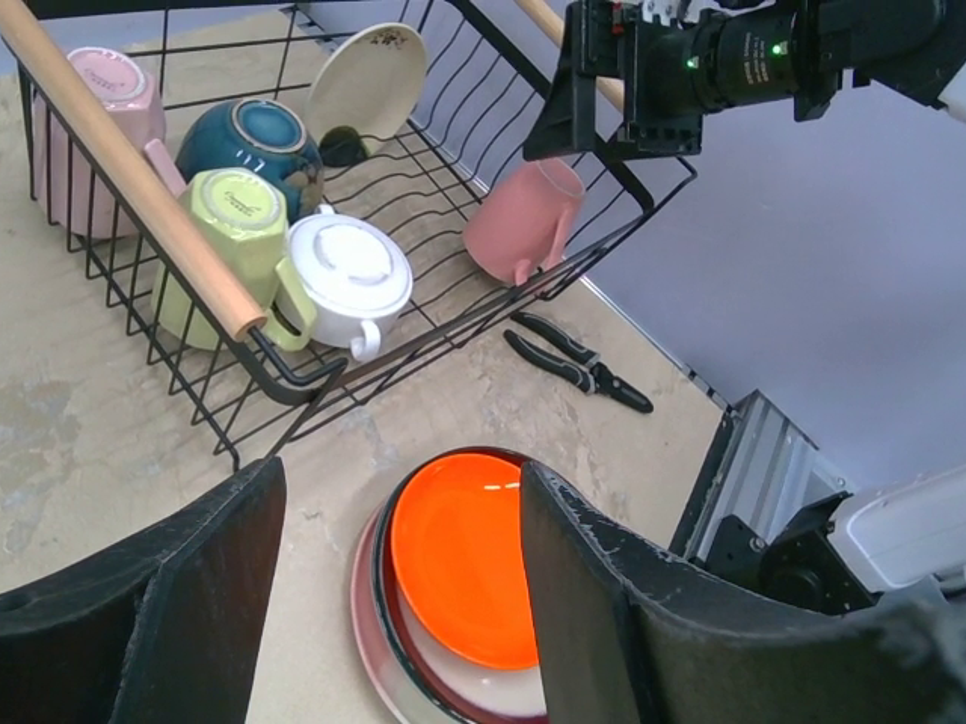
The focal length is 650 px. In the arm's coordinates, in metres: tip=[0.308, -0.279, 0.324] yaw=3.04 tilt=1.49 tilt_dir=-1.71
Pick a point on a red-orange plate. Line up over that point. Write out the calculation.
Red-orange plate: pixel (458, 527)
Going straight down, the gripper lands at: (201, 698)
Error right in the image ≈ 0.149 m
Error up in the image ≈ 0.117 m
Image right, in the arm's axes = (cos(yaw), sin(yaw)) = (cos(3.04), sin(3.04)) = (-0.995, 0.101)
Image up, in the arm's axes = (-sin(yaw), cos(yaw)) = (-0.101, -0.995)
Move = error right · image right + error up · image up = 0.149 · (-0.995, 0.101) + 0.117 · (-0.101, -0.995) = (-0.160, -0.101) m
Goal = tip + move = (0.308, -0.279) + (-0.160, -0.101) = (0.148, -0.380) m
Length of the move = √((-0.160)² + (-0.101)²) = 0.189 m
Lined up to begin with (within 0.02 m)? 0.189 ≥ 0.02, so no
